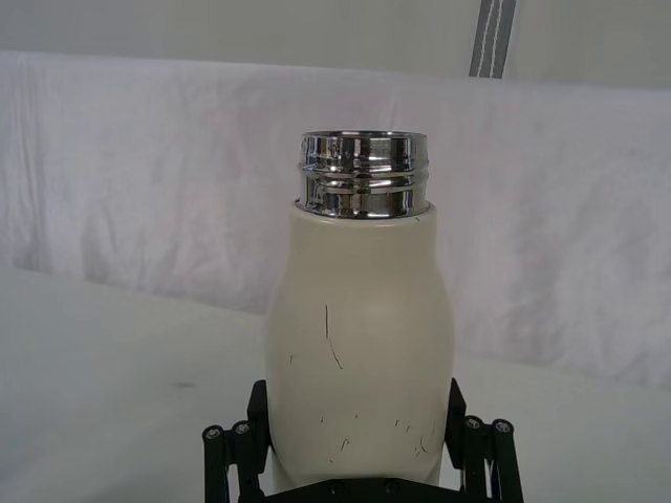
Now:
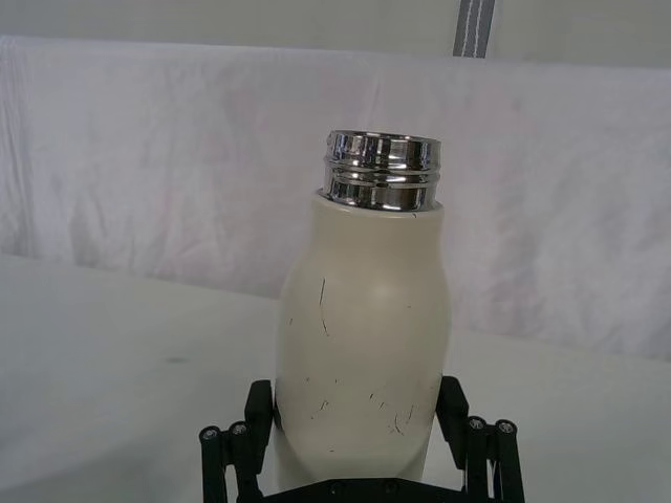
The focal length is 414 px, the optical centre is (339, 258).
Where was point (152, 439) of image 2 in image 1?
[154, 474]
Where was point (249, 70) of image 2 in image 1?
[262, 88]
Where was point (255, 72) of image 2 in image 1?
[269, 90]
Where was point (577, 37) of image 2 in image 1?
[597, 55]
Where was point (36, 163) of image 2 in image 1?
[49, 178]
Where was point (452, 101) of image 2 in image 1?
[469, 121]
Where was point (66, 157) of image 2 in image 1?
[79, 172]
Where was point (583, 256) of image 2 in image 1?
[605, 282]
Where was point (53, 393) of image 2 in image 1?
[55, 420]
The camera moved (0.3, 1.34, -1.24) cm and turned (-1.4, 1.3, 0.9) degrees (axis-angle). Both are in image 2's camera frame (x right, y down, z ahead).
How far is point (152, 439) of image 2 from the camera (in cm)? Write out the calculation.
Same point in image 1: (154, 474)
Lens distortion: small
Corrected for the turn = (154, 474) rotated by (1.4, -1.3, -0.9) degrees = (148, 466)
Shift in y = 466 − 439 = 27 px
Pixels from centre = 466 − 258 = 208 px
Depth = (focal length × move down − pixels from centre × move ahead) ÷ shift = (414 × 1.34 − 208 × (-1.24)) ÷ 27 = (554.76 − (-257.92)) ÷ 27 = 812.68 ÷ 27 = 30.1 cm
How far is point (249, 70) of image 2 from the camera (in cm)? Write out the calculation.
Same point in image 1: (262, 88)
Lens distortion: small
Corrected for the turn = (262, 88) rotated by (1.4, -1.3, -0.9) degrees = (249, 77)
Shift in y = 77 − 70 = 7 px, too small to triangulate
Depth ≈ 51.8 cm
